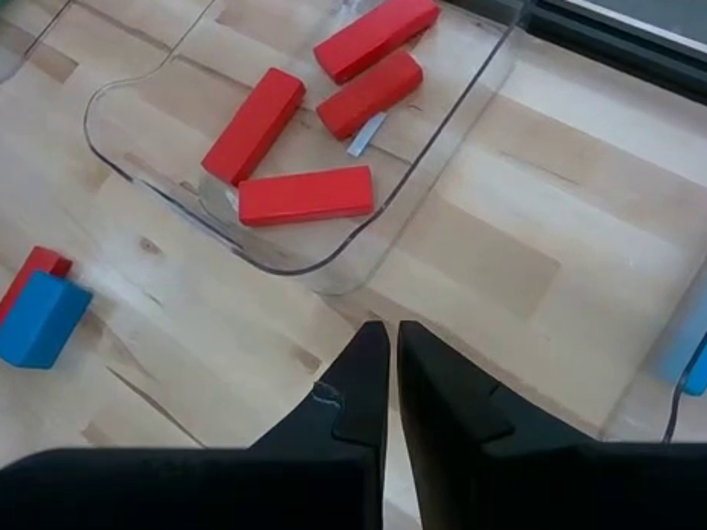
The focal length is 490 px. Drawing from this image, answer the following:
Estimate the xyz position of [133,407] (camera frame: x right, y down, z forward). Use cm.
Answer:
(-14.7, 9.5, 32.8)

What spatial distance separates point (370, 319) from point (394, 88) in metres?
0.158

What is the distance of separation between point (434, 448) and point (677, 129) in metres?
0.329

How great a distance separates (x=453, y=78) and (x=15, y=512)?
0.364 meters

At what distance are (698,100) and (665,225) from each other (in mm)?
89

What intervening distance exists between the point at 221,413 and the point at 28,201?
236mm

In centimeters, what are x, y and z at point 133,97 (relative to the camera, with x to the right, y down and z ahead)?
(-17.8, -13.5, 39.5)

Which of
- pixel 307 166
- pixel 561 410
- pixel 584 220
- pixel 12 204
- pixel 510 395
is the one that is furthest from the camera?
pixel 12 204

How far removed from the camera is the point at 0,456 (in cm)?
33.4

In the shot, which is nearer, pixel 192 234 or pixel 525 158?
pixel 525 158

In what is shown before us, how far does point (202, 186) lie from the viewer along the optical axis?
363mm

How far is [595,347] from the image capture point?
290mm

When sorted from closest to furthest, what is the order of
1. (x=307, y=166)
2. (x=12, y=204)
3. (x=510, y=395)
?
(x=510, y=395), (x=307, y=166), (x=12, y=204)

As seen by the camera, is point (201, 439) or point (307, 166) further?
point (307, 166)

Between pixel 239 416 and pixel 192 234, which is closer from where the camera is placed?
pixel 239 416

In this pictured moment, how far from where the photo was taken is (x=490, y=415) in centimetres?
6.6

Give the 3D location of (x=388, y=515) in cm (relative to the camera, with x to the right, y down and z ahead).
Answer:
(2.0, 14.5, 28.6)

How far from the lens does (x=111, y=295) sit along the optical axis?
35.2 centimetres

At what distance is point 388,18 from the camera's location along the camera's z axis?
35.2 cm

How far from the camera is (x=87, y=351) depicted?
34.4 centimetres

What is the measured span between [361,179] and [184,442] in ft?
0.668

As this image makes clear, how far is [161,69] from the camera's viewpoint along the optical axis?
1.308 feet

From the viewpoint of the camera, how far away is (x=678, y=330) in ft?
0.934
